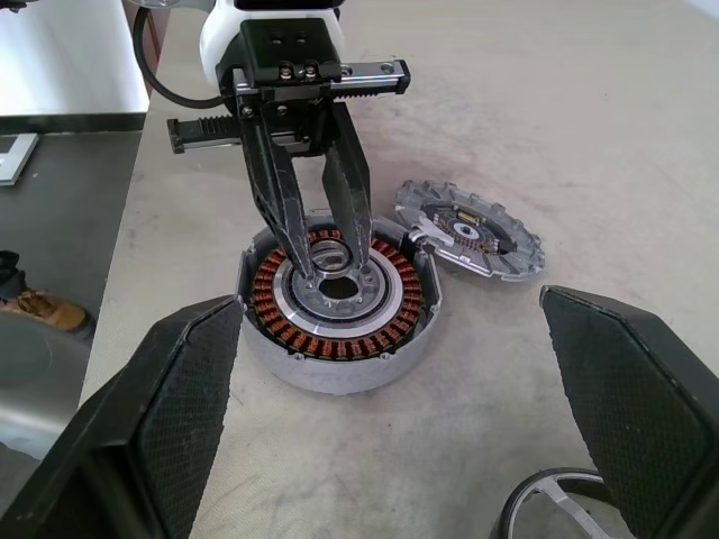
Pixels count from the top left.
Let me know the depth of point [271, 511]. Use inches. A rough figure will do. roughly 6 in
Identify whichever of point [233, 29] and point [164, 174] lies farther from the camera. point [164, 174]
Tell me how far into the scene point [43, 429] sits, measured from the camera. Use inches. A rough figure will do. roughly 13 in
Say the depth of point [437, 448]. Use inches. A rough figure will do. roughly 7 in
Camera distance of point [626, 371] (inches)? A rough figure will do. roughly 3 in
Between point [271, 511] and point [663, 457], how far is it (inches)? A rough figure will do. roughly 5 in
